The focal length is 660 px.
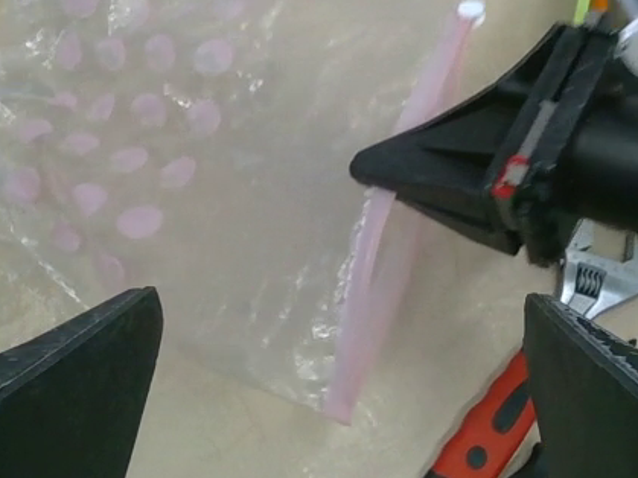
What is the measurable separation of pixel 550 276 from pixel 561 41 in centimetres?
21.7

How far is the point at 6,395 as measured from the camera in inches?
3.58

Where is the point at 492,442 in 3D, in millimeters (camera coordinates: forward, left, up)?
(403, -107, -124)

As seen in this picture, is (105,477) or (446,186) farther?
(446,186)

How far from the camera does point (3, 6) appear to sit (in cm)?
52.0

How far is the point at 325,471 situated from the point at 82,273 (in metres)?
0.202

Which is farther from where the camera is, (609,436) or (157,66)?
(157,66)

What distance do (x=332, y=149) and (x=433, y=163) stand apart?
19.4 cm

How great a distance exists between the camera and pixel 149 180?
473 millimetres

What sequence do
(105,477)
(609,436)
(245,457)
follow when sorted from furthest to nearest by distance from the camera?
(245,457)
(105,477)
(609,436)

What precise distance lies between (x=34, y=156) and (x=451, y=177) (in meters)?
0.320

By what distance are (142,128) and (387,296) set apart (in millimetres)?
216

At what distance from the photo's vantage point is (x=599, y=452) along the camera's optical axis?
99 mm

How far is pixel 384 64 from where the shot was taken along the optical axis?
0.516 m

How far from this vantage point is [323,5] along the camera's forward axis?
534 millimetres

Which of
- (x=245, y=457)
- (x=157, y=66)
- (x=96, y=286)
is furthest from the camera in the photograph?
(x=157, y=66)

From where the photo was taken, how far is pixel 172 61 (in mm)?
509

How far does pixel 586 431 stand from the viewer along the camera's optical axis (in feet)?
0.341

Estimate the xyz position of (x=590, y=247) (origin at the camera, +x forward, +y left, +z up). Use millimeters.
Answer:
(461, -196, -6)

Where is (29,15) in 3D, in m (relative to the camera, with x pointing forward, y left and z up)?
(0.518, 0.224, 0.174)

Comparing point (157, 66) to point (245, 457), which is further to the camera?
point (157, 66)

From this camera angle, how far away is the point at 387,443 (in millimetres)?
416

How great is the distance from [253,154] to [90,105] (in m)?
0.126
